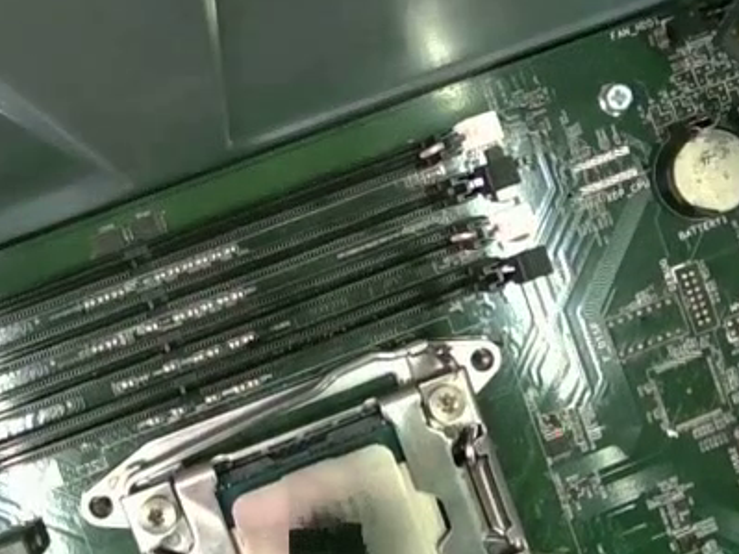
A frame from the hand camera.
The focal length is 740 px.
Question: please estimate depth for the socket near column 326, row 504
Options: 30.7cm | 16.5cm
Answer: 16.5cm

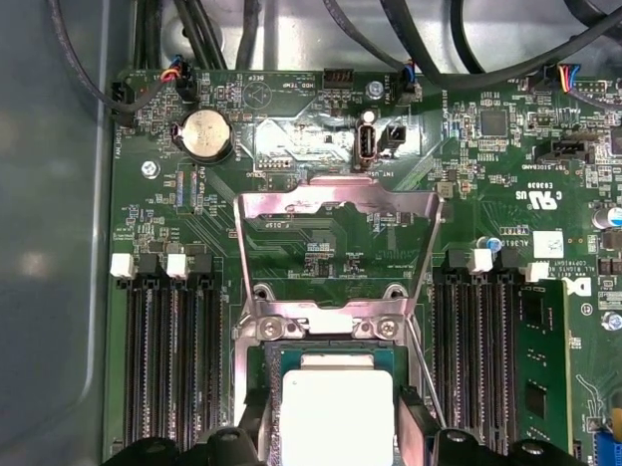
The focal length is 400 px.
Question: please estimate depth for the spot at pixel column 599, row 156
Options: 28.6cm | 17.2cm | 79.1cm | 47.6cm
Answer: 17.2cm

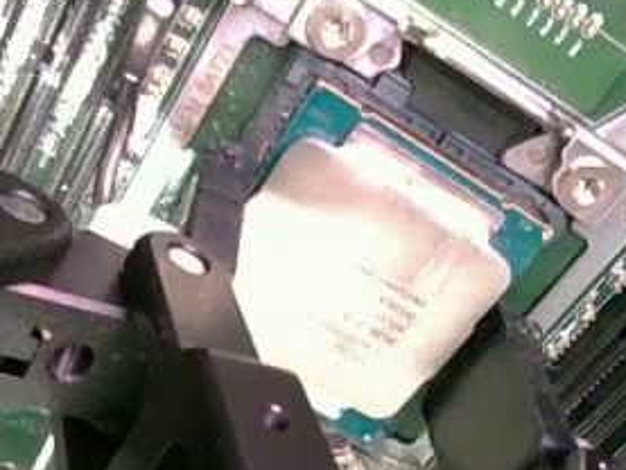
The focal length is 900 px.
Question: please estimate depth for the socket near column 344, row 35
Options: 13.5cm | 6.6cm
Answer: 13.5cm

